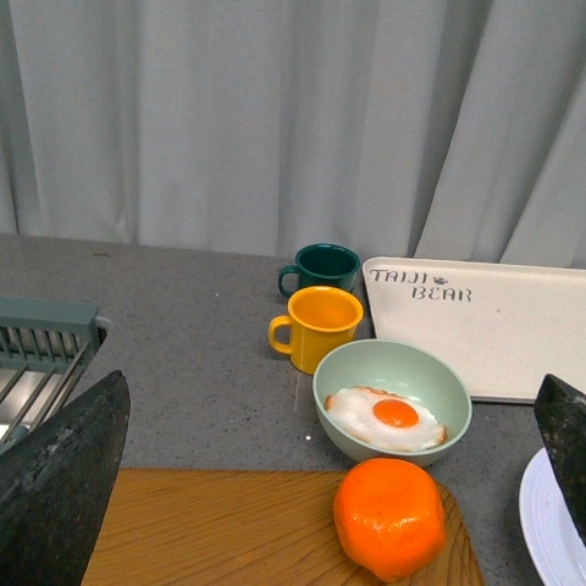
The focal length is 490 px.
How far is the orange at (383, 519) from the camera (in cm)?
32.5
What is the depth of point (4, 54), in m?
0.608
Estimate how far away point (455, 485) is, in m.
0.409
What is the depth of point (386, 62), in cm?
55.4
